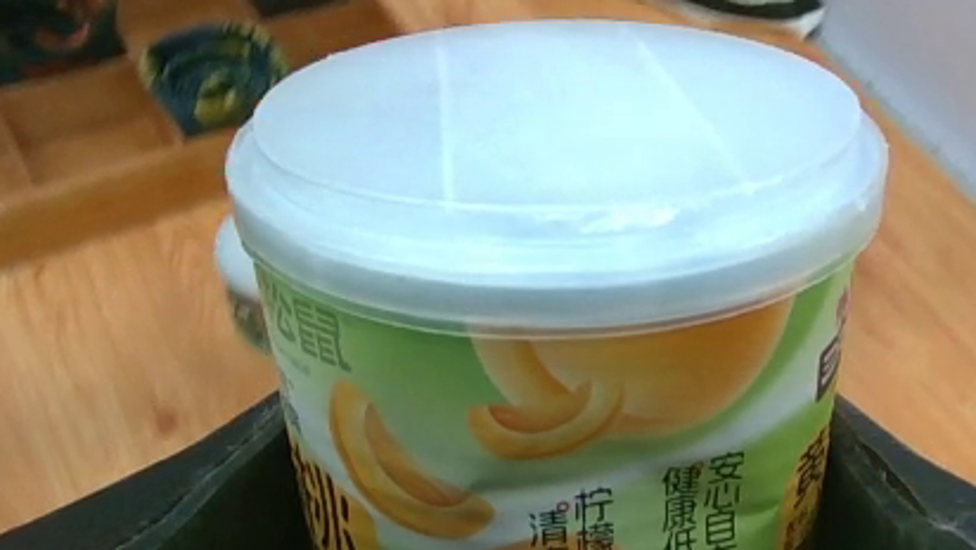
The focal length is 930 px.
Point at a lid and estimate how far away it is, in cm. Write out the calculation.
Position in the image: (527, 171)
Edges: (228, 175), (884, 175)
Span in the image = 884 - 228 = 656 px
Actual span ≈ 6.5 cm
Distance from the camera = focal length · actual span / span in the image = 930 · 6.5 / 656 = 9.2 cm
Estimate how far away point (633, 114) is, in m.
0.10
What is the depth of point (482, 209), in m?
0.08
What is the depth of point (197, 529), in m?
0.09
